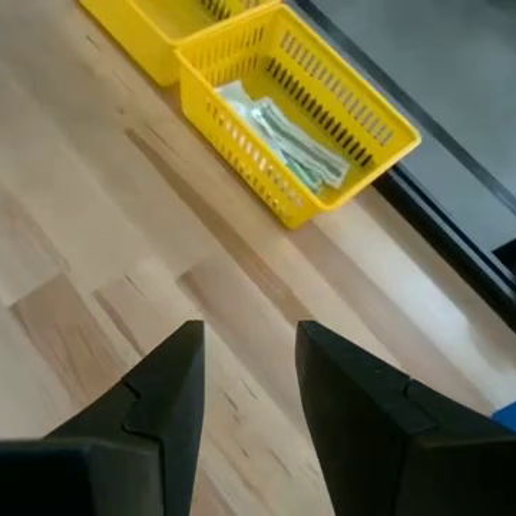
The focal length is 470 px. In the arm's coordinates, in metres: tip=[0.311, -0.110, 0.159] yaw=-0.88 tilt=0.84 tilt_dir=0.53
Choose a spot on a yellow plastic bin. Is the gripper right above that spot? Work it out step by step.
Yellow plastic bin: pixel (297, 121)
Where the gripper would land: (174, 428)
Error right in the image ≈ 0.088 m
Error up in the image ≈ 0.235 m
Image right, in the arm's axes = (cos(yaw), sin(yaw)) = (cos(-0.88), sin(-0.88)) = (0.637, -0.771)
Image up, in the arm's axes = (-sin(yaw), cos(yaw)) = (0.771, 0.637)
Move = error right × image right + error up × image up = 0.088 × (0.637, -0.771) + 0.235 × (0.771, 0.637) = (0.237, 0.082) m
Goal = tip + move = (0.311, -0.110) + (0.237, 0.082) = (0.548, -0.028) m
Distance to move = √(0.237² + 0.082²) = 0.251 m
Lined up (within 0.02 m)? 0.251 ≥ 0.02, so no
